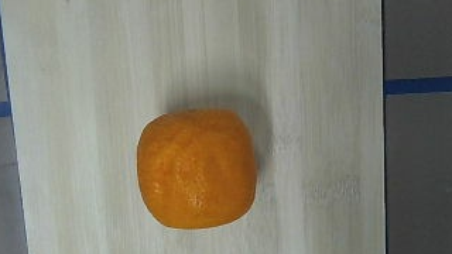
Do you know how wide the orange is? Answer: 7.0 cm.
